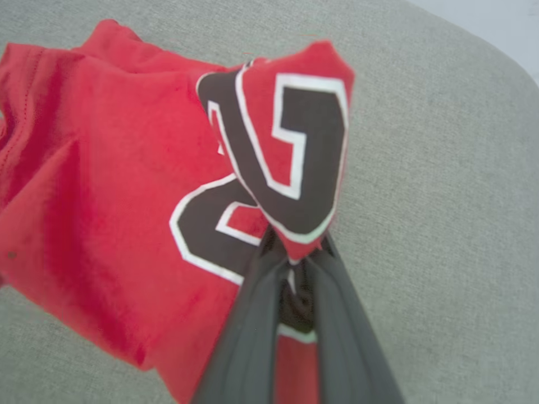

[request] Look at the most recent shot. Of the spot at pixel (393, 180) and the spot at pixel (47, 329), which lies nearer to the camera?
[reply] Closer: the spot at pixel (47, 329)
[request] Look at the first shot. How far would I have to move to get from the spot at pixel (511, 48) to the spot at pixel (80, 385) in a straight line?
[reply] The distance is about 70.6 centimetres.
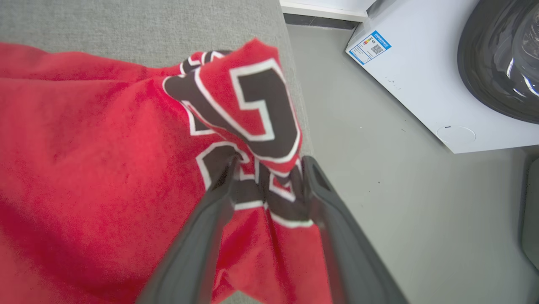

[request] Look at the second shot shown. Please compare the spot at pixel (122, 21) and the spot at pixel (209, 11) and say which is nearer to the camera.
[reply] The spot at pixel (122, 21), I think.
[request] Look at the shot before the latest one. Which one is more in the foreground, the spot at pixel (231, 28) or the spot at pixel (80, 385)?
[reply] the spot at pixel (80, 385)
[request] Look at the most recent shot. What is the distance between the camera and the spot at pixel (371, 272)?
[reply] About 5.6 centimetres.
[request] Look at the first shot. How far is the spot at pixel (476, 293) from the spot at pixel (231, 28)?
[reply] 29.2 centimetres or so.
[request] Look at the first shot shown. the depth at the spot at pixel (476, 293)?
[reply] It's 19.9 centimetres away.
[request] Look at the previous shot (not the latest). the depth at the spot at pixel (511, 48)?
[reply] Approximately 42.8 centimetres.
